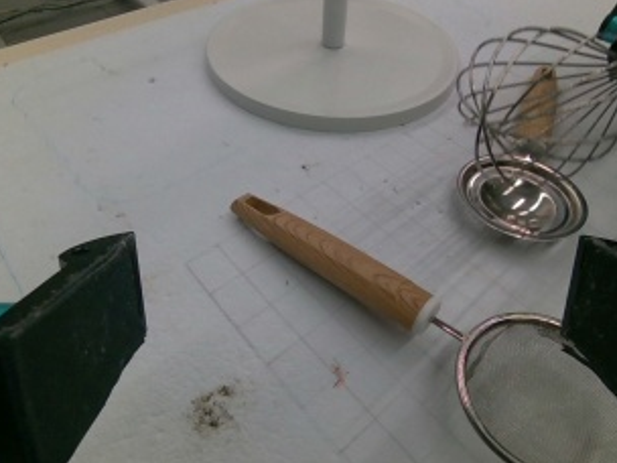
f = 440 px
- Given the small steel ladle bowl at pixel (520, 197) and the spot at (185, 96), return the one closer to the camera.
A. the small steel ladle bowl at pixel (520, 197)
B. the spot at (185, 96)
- A. the small steel ladle bowl at pixel (520, 197)
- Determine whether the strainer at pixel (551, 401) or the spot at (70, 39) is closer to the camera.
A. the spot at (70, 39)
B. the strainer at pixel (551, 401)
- B. the strainer at pixel (551, 401)
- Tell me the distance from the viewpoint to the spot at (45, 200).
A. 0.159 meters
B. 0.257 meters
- B. 0.257 meters
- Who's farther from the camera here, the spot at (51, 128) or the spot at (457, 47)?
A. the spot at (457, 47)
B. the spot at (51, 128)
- A. the spot at (457, 47)
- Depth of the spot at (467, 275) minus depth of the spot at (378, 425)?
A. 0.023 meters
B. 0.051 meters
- B. 0.051 meters
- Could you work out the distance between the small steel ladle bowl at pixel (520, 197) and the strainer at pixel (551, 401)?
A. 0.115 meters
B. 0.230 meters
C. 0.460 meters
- A. 0.115 meters
